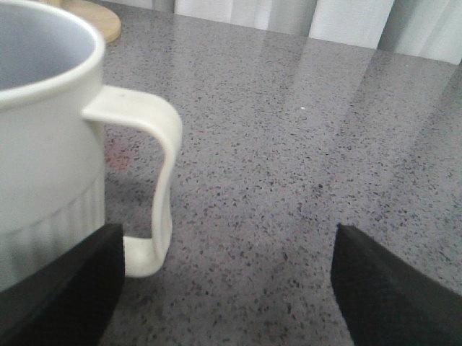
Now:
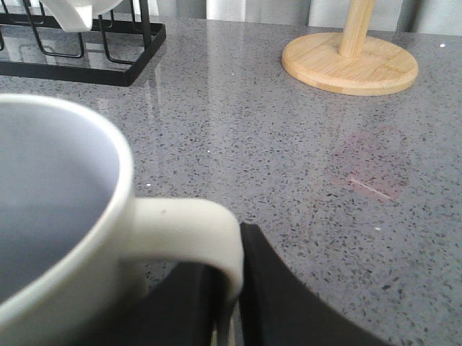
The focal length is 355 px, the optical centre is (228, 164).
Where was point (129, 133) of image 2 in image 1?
out of view
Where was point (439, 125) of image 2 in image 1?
hidden
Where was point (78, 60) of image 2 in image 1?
out of view
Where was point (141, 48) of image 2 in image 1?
out of view
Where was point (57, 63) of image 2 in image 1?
out of view
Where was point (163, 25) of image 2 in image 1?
out of view
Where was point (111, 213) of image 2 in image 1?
moved
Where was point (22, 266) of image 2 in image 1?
out of view
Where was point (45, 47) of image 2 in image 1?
out of view
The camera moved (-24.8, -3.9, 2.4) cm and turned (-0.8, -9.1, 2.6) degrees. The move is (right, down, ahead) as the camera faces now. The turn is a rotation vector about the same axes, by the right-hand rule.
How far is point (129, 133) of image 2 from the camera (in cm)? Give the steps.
Same point in image 1: out of view, so can't triangulate
Depth by eye ≈ 26.1 cm
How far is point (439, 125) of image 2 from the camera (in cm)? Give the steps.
Same point in image 1: hidden, so can't triangulate
Depth by eye ≈ 28.2 cm
